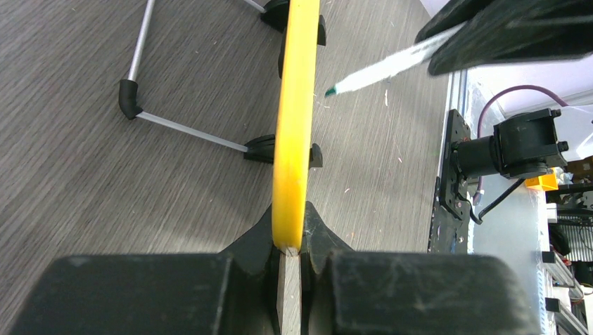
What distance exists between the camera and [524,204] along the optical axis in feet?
2.440

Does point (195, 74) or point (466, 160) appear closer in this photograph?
point (195, 74)

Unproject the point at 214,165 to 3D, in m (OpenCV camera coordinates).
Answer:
(-0.065, -0.002, 0.240)

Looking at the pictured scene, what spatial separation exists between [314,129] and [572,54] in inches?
8.21

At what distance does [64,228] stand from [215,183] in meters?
0.099

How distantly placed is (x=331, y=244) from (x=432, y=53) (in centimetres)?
11.3

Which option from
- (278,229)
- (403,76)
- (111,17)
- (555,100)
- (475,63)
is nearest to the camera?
(278,229)

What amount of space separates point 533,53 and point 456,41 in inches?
1.82

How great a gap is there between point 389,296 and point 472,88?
0.753 m

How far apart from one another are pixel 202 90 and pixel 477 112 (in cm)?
62.2

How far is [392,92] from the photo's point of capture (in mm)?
441

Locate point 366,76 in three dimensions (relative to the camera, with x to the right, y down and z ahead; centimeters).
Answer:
(3.5, -4.6, 15.3)

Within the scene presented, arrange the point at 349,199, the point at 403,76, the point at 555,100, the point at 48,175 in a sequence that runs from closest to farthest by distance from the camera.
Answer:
the point at 48,175
the point at 349,199
the point at 403,76
the point at 555,100

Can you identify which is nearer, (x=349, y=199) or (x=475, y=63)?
(x=475, y=63)

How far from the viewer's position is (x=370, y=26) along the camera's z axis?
435 mm

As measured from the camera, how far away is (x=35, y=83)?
177mm

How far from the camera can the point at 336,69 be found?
364mm

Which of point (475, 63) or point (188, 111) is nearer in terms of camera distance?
point (475, 63)

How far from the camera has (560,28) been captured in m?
0.136

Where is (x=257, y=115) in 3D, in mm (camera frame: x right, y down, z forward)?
(-35, -47, 277)

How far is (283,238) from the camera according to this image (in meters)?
0.072

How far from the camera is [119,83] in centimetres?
20.6

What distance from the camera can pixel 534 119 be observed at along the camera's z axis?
41.4 centimetres
